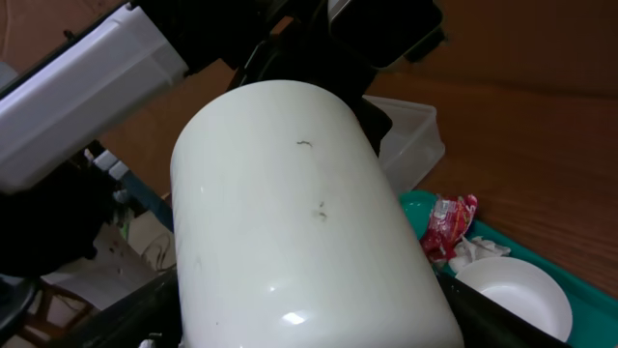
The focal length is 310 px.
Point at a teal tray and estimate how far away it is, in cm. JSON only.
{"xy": [593, 304], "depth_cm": 35.2}
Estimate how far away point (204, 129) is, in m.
0.10
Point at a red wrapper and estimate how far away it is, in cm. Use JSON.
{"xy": [454, 211], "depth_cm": 49.4}
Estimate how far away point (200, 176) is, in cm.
8.7
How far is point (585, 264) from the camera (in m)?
0.39
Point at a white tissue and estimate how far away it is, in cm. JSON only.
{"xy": [475, 249], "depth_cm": 41.5}
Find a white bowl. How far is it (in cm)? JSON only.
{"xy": [514, 283], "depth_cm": 36.9}
